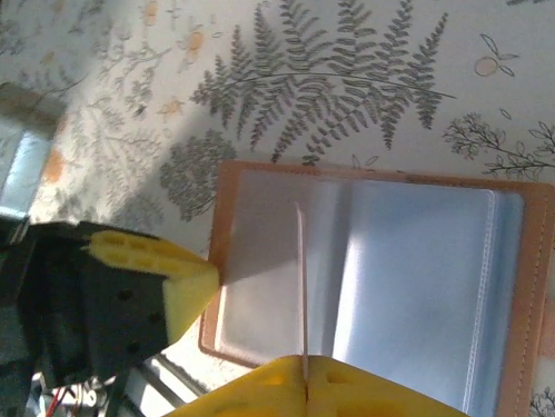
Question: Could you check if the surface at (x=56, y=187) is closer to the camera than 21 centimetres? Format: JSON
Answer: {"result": false}

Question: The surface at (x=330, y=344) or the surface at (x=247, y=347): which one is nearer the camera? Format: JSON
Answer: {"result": "surface at (x=330, y=344)"}

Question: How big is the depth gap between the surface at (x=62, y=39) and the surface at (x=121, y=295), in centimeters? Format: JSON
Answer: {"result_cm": 19.6}

